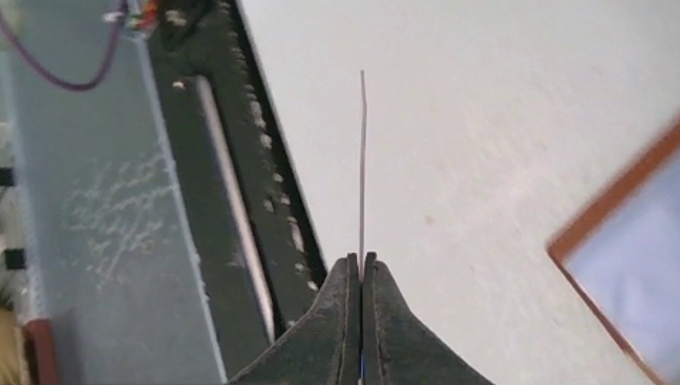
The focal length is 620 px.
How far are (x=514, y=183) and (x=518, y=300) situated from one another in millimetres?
56

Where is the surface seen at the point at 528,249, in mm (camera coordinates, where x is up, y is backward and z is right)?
(-27, -287, 90)

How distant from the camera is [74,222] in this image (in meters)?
0.689

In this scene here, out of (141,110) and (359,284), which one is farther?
(141,110)

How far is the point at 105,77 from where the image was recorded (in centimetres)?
64.2

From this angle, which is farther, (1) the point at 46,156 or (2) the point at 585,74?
(1) the point at 46,156

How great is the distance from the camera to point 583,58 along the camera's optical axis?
0.271 meters

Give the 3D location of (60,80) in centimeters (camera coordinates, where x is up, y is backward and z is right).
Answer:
(13.2, -73.5, -32.7)

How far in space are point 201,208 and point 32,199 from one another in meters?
0.416

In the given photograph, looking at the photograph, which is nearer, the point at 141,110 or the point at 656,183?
the point at 656,183

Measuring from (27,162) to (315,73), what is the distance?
0.567 meters

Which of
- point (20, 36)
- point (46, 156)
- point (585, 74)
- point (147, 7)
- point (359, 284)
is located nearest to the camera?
point (359, 284)

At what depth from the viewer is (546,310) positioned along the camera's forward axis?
27.9cm

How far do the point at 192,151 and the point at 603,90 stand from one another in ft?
1.112

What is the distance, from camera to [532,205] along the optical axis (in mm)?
286

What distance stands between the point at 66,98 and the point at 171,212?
11.41 inches

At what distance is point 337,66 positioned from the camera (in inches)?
15.37

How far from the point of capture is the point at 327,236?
39.2cm

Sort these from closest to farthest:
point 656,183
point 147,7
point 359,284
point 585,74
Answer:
point 359,284 → point 656,183 → point 585,74 → point 147,7

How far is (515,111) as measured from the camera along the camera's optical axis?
0.969 ft

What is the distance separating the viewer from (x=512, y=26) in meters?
0.298

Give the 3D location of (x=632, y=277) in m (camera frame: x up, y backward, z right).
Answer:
(-0.035, -0.243, 0.119)

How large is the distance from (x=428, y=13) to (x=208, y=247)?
252 millimetres
